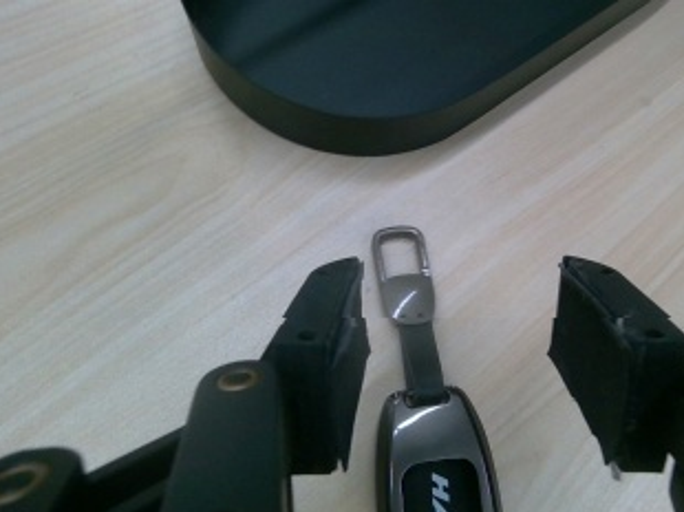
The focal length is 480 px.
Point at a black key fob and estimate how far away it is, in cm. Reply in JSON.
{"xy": [435, 482], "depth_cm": 15.6}
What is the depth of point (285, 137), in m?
0.203
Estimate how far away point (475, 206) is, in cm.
20.9
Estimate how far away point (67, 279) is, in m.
0.174
